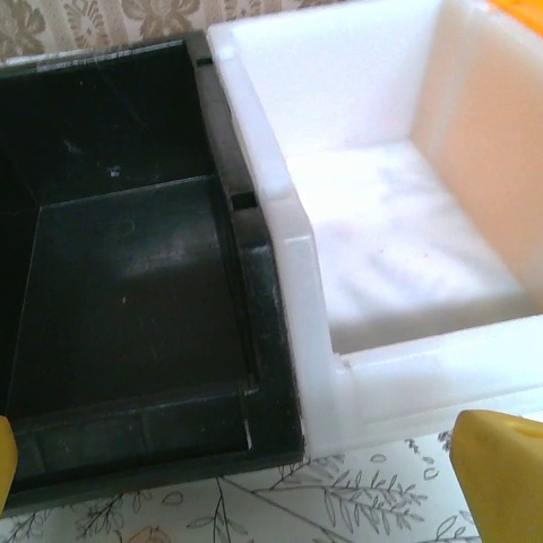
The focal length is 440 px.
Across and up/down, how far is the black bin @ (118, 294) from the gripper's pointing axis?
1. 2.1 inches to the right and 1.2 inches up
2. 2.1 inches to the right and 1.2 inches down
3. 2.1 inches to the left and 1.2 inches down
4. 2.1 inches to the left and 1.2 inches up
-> 3
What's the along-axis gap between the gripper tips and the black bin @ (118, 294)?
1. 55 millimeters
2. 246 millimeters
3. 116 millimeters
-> 3
